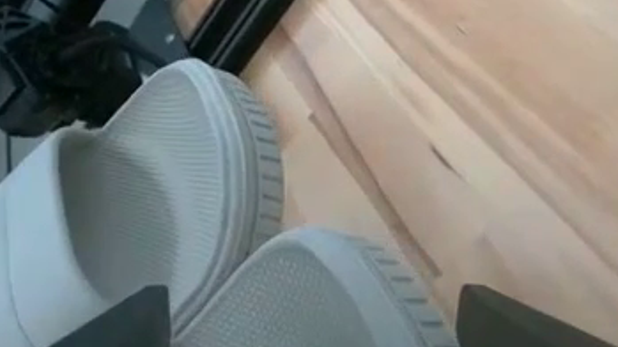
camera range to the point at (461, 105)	0.322 m.
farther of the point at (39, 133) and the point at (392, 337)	The point at (39, 133).
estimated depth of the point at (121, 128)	0.198 m.
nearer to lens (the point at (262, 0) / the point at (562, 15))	The point at (562, 15).
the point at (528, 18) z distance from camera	0.310 m.
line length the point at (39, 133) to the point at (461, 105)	0.330 m.
